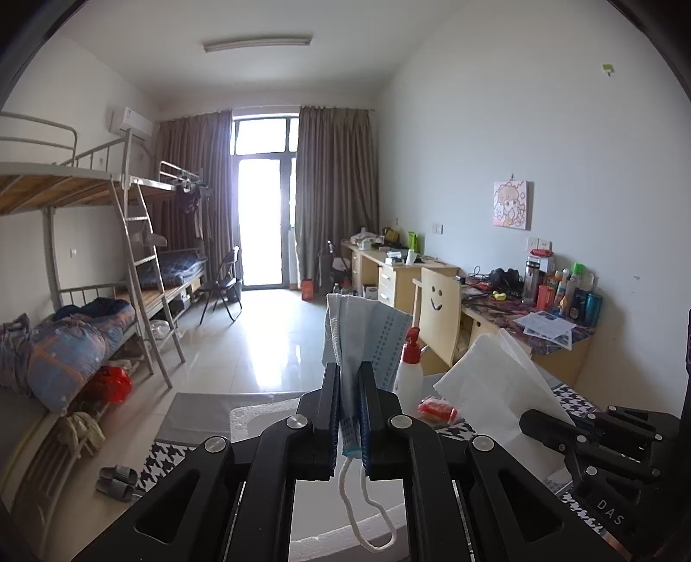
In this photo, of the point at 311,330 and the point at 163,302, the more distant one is the point at 311,330.
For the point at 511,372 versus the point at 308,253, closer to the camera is the point at 511,372.
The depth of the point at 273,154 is 10.9ft.
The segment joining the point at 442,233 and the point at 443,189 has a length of 1.3ft.
